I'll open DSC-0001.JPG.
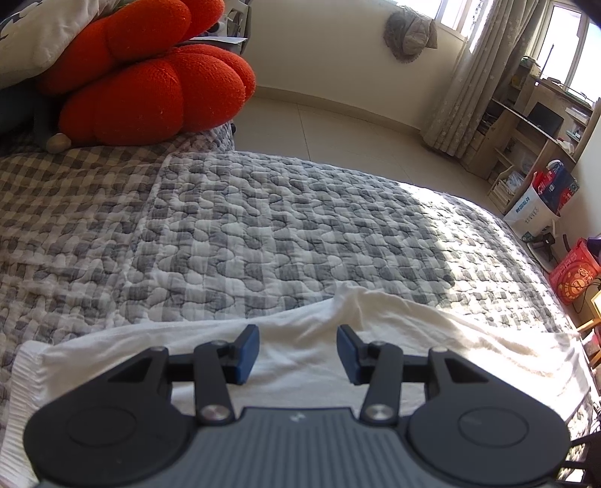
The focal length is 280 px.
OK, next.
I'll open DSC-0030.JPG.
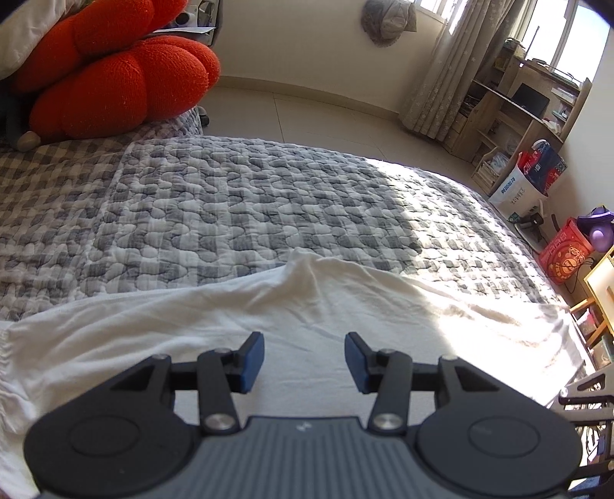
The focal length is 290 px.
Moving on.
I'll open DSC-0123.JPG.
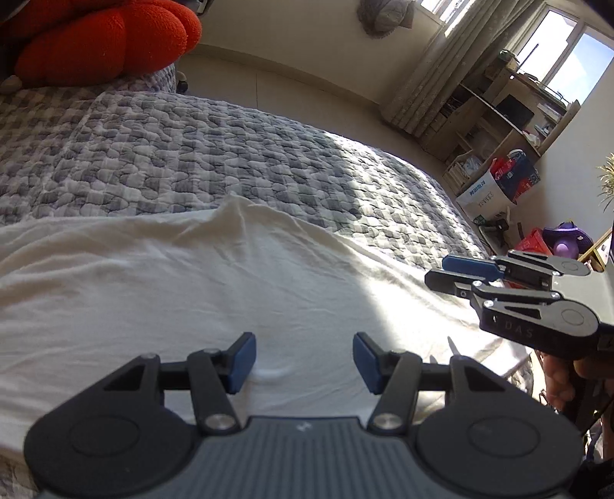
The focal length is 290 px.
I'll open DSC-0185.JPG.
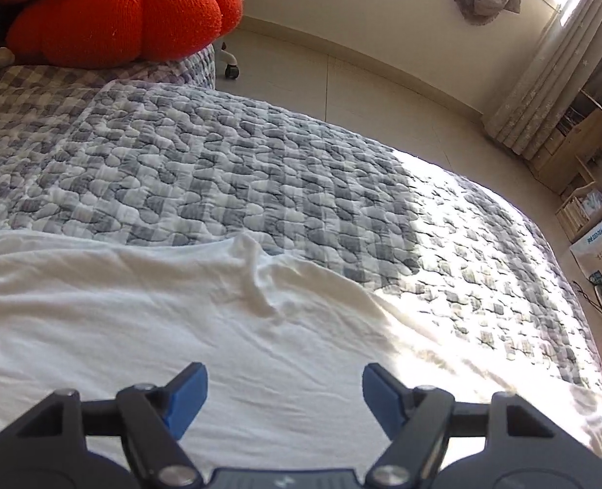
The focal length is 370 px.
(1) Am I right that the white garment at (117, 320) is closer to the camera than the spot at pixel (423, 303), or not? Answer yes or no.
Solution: Yes.
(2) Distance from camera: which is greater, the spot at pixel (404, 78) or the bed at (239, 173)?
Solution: The spot at pixel (404, 78).
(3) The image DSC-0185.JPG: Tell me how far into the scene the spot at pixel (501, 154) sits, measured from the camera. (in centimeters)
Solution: 199.9 centimeters or so.
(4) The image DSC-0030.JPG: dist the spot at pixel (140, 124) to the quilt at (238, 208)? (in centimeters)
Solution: Roughly 26.5 centimeters in a straight line.
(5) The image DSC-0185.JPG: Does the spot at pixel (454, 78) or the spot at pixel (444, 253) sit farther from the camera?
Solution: I'd go with the spot at pixel (454, 78).
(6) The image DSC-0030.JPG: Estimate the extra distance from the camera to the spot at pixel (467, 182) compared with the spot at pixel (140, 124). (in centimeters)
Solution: It's 136.6 centimeters farther away.
